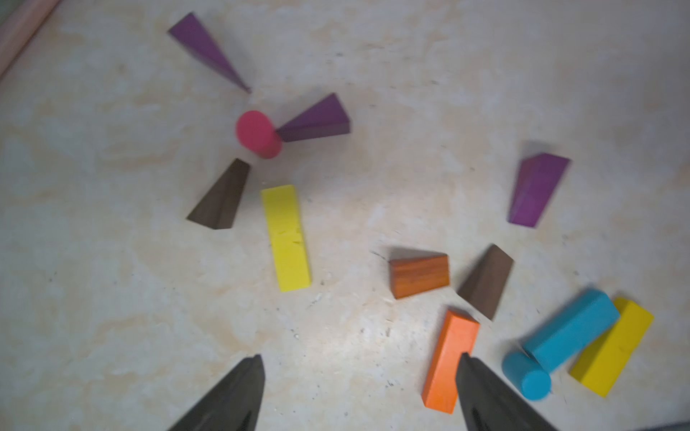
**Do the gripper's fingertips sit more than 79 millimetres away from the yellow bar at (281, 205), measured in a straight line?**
Yes.

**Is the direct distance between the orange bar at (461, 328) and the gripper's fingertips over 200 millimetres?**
No.

